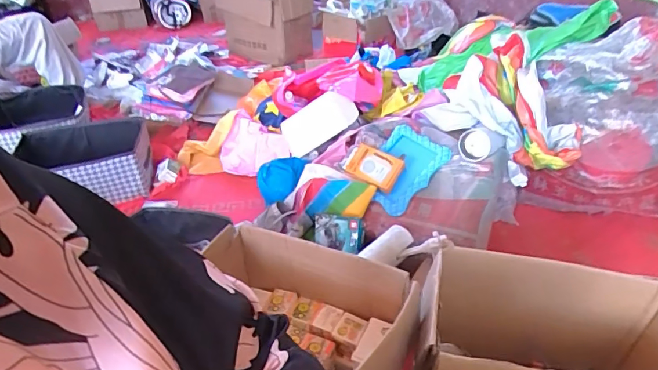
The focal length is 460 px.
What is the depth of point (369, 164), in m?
1.16
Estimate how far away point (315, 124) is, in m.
1.46
